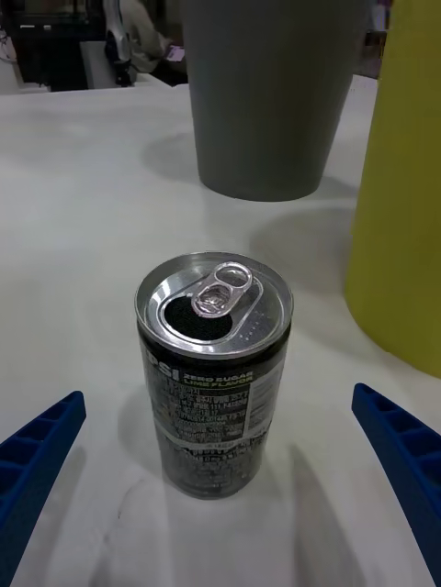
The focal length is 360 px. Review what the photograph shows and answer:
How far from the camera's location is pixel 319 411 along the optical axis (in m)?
0.208

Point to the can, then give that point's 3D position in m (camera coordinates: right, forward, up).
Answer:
[214, 367], at (-0.001, 0.105, -0.021)

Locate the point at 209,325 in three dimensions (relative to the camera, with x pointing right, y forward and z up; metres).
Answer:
(-0.002, 0.112, -0.009)

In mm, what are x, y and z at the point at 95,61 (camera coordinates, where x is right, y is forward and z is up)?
(-585, 1715, 1130)

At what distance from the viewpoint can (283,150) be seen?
371 millimetres

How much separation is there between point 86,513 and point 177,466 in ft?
0.163

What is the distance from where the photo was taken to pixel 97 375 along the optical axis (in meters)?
0.220

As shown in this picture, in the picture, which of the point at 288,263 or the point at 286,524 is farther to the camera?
the point at 288,263

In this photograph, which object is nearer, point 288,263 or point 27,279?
point 27,279

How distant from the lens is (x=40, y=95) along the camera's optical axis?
78.3 cm

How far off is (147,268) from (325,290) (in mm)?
149

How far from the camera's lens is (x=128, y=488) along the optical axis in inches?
6.69

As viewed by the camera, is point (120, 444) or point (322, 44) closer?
point (120, 444)

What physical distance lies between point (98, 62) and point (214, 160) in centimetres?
173.4

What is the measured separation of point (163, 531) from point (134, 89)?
959 mm

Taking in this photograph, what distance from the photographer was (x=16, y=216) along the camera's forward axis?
14.37 inches

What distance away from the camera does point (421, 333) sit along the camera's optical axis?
0.217 m

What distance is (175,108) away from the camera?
73.1cm
